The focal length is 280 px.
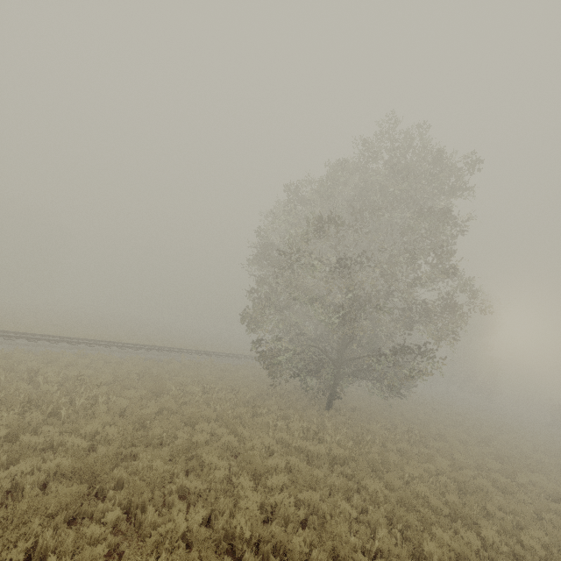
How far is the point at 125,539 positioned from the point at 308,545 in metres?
3.69

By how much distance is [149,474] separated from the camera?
287 inches

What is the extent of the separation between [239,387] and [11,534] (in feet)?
47.5

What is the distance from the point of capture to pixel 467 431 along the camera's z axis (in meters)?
20.3

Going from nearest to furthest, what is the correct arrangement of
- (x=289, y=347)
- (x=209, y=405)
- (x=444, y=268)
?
(x=209, y=405), (x=444, y=268), (x=289, y=347)

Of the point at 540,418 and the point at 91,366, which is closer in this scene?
the point at 91,366

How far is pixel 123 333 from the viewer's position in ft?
105

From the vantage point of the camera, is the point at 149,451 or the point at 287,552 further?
the point at 149,451

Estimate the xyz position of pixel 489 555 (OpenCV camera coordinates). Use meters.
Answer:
(5.37, 7.06, 7.20)

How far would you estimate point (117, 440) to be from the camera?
8352mm

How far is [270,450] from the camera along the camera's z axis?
10289 mm

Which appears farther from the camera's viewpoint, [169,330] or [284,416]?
[169,330]

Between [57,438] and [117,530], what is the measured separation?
3671mm

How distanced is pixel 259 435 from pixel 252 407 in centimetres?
278

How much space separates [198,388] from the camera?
15320 mm

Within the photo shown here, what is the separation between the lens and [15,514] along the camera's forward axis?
15.5ft

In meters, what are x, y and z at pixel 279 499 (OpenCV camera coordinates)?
(-0.03, 5.37, 6.88)

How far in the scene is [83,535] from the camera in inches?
197

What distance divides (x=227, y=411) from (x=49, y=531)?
805cm

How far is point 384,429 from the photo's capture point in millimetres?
15484

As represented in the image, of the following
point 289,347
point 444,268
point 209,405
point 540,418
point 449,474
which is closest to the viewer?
point 449,474
